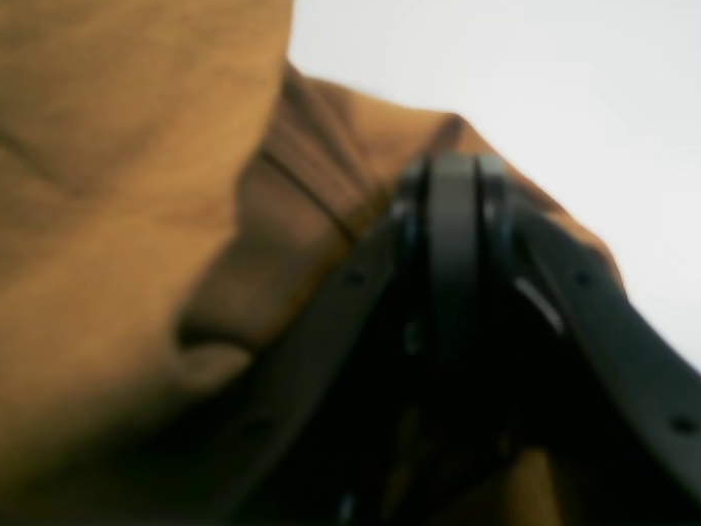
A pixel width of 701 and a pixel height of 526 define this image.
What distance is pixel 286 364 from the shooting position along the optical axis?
7.0 centimetres

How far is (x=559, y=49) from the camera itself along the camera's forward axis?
0.506 ft

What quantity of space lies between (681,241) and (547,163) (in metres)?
0.041

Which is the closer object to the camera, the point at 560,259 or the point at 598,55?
the point at 560,259

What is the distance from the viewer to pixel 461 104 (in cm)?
14.2

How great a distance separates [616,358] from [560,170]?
3.33 inches

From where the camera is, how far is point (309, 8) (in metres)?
0.148

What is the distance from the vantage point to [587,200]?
5.27 inches

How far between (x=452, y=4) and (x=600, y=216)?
2.98 inches

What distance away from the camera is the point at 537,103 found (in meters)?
0.145

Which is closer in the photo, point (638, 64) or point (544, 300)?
point (544, 300)

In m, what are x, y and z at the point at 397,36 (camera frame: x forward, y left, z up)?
(0.149, -0.013, 0.062)

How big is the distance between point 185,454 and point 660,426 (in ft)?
0.155

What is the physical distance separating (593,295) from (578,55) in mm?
110

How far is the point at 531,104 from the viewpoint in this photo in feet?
0.475

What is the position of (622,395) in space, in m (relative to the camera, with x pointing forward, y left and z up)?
(0.058, -0.030, -0.015)

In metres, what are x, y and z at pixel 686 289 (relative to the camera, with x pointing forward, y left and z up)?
(0.127, -0.083, -0.007)

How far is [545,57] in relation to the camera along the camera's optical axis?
153 millimetres

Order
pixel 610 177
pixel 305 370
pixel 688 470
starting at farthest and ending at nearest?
pixel 610 177
pixel 305 370
pixel 688 470

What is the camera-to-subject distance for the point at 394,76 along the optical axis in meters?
0.143

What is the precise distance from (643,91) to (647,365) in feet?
0.403

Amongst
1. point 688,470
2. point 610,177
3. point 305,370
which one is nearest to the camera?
point 688,470
